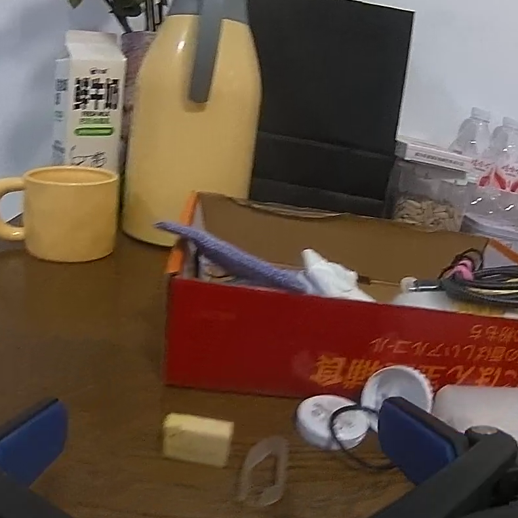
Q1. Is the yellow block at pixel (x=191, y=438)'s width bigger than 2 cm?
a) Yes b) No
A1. a) Yes

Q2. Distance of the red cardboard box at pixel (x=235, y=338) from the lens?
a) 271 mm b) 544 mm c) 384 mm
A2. a) 271 mm

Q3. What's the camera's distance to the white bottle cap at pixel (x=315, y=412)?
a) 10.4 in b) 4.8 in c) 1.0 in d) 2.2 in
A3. a) 10.4 in

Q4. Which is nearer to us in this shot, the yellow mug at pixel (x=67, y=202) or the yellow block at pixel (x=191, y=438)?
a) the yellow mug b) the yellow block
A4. b) the yellow block

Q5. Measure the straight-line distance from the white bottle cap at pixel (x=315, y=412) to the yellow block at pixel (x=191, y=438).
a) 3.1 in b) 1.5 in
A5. a) 3.1 in

